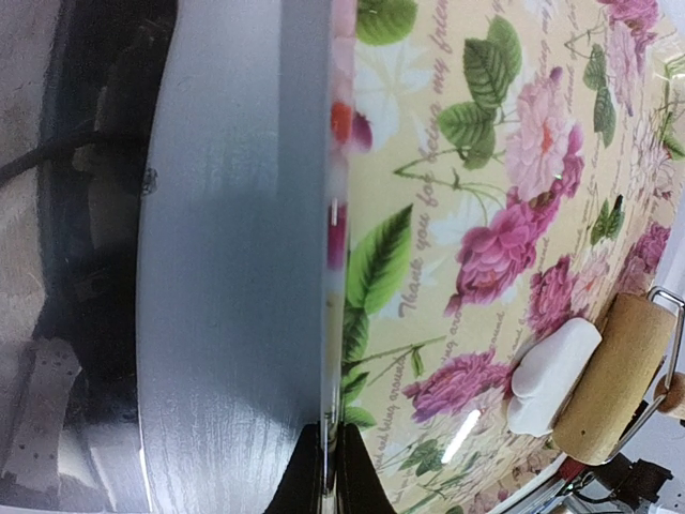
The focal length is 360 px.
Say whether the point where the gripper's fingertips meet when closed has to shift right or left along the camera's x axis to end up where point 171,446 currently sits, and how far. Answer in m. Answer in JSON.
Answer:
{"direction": "left", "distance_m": 0.042}

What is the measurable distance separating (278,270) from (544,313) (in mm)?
111

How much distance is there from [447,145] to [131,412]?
0.314 ft

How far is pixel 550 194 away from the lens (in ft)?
0.331

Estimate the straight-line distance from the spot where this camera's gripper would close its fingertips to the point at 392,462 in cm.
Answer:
4.4

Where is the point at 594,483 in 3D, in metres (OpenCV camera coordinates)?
(0.417, 0.372, 0.394)

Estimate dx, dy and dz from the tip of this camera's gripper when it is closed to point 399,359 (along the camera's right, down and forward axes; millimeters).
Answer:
(18, -22, 4)

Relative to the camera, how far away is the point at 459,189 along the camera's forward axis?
8.4 cm

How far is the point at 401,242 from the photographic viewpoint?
0.083 meters

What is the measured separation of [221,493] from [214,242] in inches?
3.28

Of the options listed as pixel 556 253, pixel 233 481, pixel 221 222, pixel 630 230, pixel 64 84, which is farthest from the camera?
pixel 630 230

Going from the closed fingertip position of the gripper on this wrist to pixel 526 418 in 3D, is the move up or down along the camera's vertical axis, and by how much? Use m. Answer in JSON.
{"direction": "down", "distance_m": 0.031}

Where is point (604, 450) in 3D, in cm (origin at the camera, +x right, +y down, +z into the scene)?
(15.4, 11.3, 14.5)

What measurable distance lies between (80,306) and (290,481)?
54 millimetres

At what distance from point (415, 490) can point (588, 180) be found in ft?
0.500

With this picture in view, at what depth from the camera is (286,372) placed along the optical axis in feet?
0.270

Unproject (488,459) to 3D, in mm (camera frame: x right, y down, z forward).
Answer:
(88, 118, 170)

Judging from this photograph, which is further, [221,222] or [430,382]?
[430,382]

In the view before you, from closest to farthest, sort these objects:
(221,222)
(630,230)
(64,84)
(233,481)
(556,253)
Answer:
(64,84) < (221,222) < (233,481) < (556,253) < (630,230)

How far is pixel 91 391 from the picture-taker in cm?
6.4

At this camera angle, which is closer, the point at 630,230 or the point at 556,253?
the point at 556,253

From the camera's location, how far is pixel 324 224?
0.073 metres

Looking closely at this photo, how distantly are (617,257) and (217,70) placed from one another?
0.189 m

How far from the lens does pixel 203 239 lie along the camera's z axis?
63 millimetres

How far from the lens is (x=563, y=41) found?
0.268 ft

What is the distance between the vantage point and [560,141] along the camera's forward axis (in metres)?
0.095
